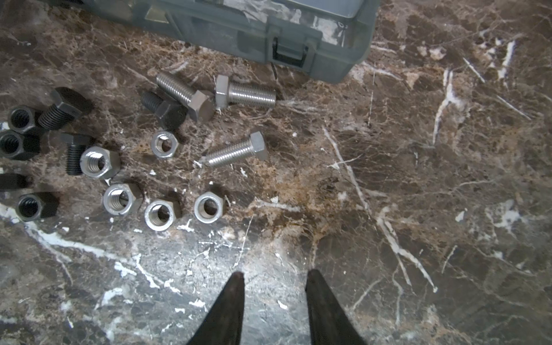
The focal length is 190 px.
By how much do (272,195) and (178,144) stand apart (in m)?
0.092

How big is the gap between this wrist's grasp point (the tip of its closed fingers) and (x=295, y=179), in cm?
9.4

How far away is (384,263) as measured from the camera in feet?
0.579

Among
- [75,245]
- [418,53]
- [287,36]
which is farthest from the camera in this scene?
[418,53]

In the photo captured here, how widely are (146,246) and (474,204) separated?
0.302 m

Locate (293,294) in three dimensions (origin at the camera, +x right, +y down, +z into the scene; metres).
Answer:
(0.016, 0.101, 0.172)

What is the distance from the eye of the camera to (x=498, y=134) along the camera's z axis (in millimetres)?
187

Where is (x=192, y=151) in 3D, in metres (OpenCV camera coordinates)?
(-0.073, -0.017, 0.174)

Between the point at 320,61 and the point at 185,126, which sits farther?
the point at 185,126

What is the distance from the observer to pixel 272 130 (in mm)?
178

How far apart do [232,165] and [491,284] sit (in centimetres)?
26.0

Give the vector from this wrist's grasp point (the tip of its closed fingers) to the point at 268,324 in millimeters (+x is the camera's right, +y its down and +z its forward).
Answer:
(-6, 74, 75)

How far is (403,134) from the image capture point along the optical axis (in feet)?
0.602

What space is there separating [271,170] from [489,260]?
21.8 centimetres

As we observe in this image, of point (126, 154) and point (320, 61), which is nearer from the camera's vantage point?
point (320, 61)

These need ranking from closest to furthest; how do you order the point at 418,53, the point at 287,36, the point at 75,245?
the point at 287,36 → the point at 75,245 → the point at 418,53

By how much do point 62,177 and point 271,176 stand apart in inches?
7.15

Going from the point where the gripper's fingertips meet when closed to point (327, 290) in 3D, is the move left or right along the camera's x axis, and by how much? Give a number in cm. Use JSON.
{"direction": "right", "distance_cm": 2.1}

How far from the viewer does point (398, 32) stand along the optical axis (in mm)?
188

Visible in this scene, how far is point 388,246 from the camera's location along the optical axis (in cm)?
17.8

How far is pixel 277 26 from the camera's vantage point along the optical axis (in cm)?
13.2

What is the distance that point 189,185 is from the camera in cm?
17.2

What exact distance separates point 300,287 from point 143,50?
24.6 cm

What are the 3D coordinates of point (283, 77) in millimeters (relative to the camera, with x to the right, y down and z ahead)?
(9, -82, 181)

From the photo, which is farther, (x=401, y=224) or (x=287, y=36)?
(x=401, y=224)

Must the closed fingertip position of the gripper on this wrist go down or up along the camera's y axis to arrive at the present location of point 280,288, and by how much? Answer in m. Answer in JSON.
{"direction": "down", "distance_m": 0.046}

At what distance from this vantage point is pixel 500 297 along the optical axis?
0.179m
